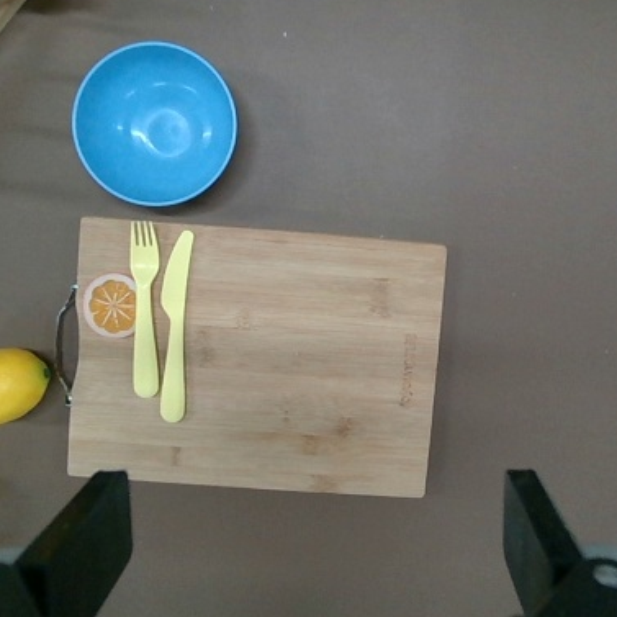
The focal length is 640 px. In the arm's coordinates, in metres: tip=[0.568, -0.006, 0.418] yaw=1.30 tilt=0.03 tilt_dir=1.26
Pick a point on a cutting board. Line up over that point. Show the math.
Cutting board: pixel (315, 328)
Spot straight below the gripper: (333, 272)
Offset right in the picture: about -0.018 m
Offset up in the picture: about -0.050 m
Picture right, in the arm's axes = (cos(yaw), sin(yaw)) = (cos(1.30), sin(1.30)) = (0.267, 0.964)
Picture up, in the arm's axes = (-sin(yaw), cos(yaw)) = (-0.964, 0.267)
Move = offset right * picture right + offset up * picture up = -0.018 * (0.267, 0.964) + (-0.050) * (-0.964, 0.267) = (0.043, -0.031) m
Target = tip + move = (0.568, -0.006) + (0.043, -0.031) = (0.611, -0.037) m
Length of the move = sqrt(0.043^2 + (-0.031)^2) = 0.053 m
Lined up before moving (within 0.02 m)? 0.053 >= 0.02, so no
